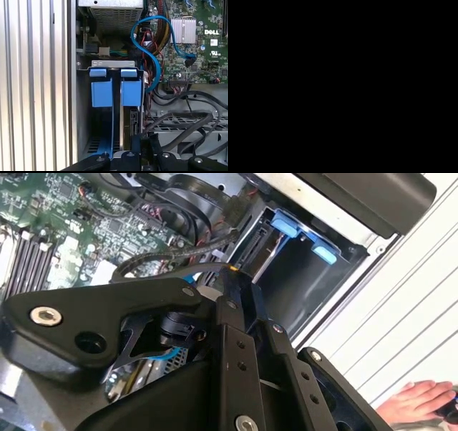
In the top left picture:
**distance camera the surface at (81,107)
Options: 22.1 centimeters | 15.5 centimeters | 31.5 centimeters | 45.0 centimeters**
22.1 centimeters

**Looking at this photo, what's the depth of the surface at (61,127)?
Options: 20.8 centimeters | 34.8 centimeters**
34.8 centimeters

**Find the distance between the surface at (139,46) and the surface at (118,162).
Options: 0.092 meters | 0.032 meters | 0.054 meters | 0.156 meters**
0.156 meters

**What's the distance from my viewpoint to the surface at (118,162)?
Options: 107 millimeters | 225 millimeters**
107 millimeters

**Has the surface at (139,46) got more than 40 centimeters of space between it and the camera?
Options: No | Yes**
No

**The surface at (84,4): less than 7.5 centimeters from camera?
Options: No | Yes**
No

